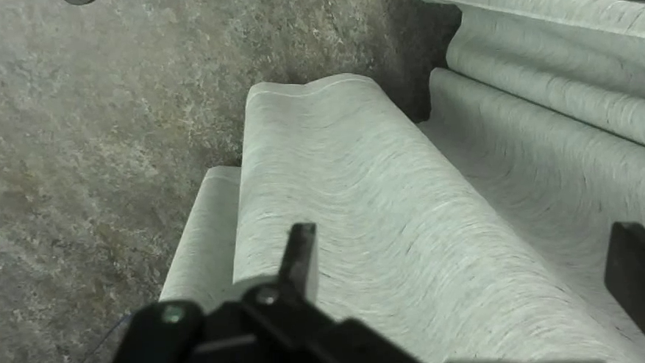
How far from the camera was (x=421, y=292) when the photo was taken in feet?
1.668

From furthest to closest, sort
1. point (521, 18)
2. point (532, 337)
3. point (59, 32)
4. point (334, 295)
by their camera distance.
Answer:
point (59, 32), point (521, 18), point (334, 295), point (532, 337)

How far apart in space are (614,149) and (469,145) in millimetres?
483

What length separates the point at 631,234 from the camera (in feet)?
0.465

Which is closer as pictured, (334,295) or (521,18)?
(334,295)

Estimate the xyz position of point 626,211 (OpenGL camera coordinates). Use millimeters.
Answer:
(355, -35, -611)

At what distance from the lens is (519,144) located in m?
0.882

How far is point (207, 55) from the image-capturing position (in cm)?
144.7

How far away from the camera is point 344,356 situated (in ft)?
0.295

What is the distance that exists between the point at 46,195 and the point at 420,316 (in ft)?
4.375

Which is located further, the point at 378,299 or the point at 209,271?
the point at 209,271

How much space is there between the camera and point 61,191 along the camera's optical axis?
152.4 cm

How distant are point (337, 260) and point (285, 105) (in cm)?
61.4

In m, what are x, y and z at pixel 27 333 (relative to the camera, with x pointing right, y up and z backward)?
(-0.866, -0.448, -1.657)

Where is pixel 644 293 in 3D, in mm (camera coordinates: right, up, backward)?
(83, -29, -134)

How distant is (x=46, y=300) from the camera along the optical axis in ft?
5.330

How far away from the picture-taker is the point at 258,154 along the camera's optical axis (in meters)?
0.876

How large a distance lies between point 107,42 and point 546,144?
1.125m

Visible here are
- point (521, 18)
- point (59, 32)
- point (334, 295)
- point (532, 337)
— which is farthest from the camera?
point (59, 32)

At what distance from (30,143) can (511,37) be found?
1.238 m

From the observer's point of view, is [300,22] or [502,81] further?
[300,22]

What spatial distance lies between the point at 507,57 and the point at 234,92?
2.481 ft

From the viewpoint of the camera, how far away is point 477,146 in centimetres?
110.1
